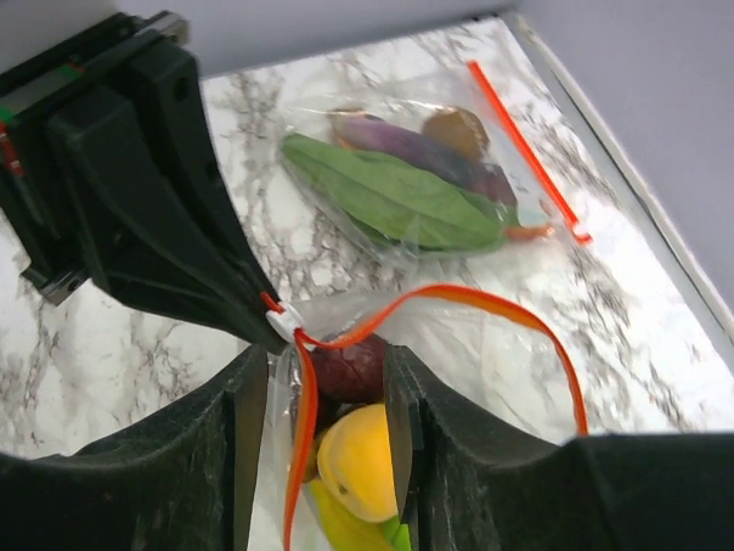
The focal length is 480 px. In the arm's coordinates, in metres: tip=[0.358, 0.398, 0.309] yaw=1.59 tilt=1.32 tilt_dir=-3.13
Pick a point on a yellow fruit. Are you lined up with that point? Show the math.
Yellow fruit: at (354, 453)
Where the gripper would land if lowered vertically: (322, 395)
Error right in the image ≈ 0.019 m
Error up in the image ≈ -0.013 m
Image right, in the arm's axes = (cos(yaw), sin(yaw)) = (cos(1.59), sin(1.59)) = (-0.019, 1.000)
Image up, in the arm's axes = (-sin(yaw), cos(yaw)) = (-1.000, -0.019)
Move = error right × image right + error up × image up = 0.019 × (-0.019, 1.000) + (-0.013) × (-1.000, -0.019) = (0.013, 0.019) m
Target = tip + move = (0.358, 0.398) + (0.013, 0.019) = (0.371, 0.417) m
Length of the move = √(0.013² + 0.019²) = 0.023 m
Lined up (within 0.02 m)? 0.023 ≥ 0.02, so no
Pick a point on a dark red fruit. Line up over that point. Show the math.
Dark red fruit: at (349, 374)
Where the gripper would land if lowered vertically: (322, 395)
Error right in the image ≈ 0.022 m
Error up in the image ≈ 0.054 m
Image right, in the arm's axes = (cos(yaw), sin(yaw)) = (cos(1.59), sin(1.59)) = (-0.019, 1.000)
Image up, in the arm's axes = (-sin(yaw), cos(yaw)) = (-1.000, -0.019)
Move = error right × image right + error up × image up = 0.022 × (-0.019, 1.000) + 0.054 × (-1.000, -0.019) = (-0.054, 0.021) m
Target = tip + move = (0.358, 0.398) + (-0.054, 0.021) = (0.304, 0.419) m
Length of the move = √((-0.054)² + 0.021²) = 0.058 m
Lined up before moving (within 0.02 m)? 0.058 ≥ 0.02, so no
